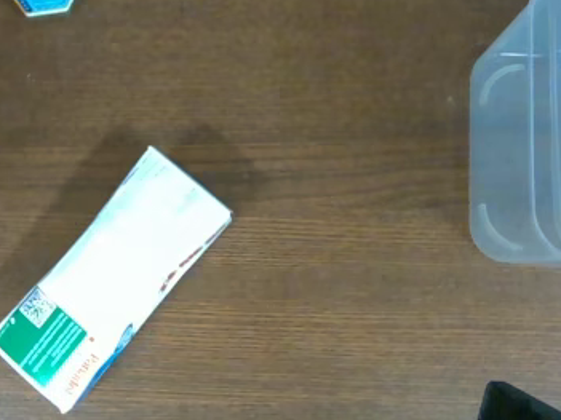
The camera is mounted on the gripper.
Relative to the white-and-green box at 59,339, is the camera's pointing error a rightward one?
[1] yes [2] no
1
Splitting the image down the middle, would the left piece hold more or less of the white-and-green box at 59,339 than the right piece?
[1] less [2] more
2
